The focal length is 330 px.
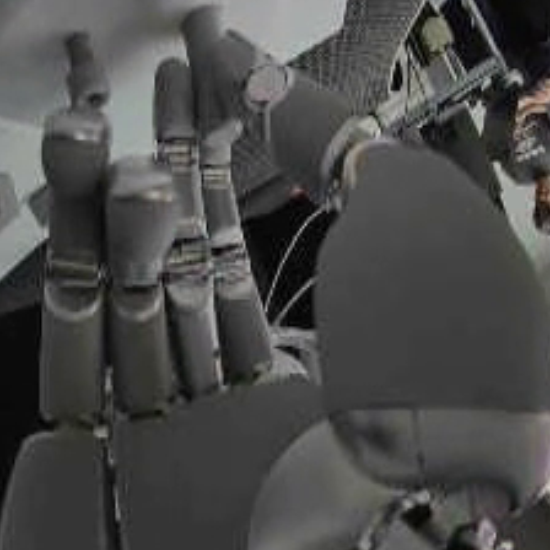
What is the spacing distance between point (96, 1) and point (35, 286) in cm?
39.2

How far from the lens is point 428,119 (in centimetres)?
112.9

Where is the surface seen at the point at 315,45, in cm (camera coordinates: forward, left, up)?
(21.3, -3.0, 13.4)

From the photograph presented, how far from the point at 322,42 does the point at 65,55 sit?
186 mm

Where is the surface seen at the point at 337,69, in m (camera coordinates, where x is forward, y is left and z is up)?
(0.286, -0.062, 0.158)

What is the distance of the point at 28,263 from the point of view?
27.4cm

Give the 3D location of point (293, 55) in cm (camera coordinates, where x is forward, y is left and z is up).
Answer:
(20.1, -1.3, 12.0)

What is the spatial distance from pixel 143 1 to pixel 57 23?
0.030m

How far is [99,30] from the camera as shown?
88 mm

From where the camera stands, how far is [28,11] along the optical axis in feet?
0.211

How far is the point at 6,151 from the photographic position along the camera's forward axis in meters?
0.112

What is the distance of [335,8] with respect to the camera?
0.170 meters

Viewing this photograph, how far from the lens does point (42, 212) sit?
0.154 meters

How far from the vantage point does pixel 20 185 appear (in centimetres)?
13.7

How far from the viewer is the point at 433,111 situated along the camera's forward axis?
110.4cm
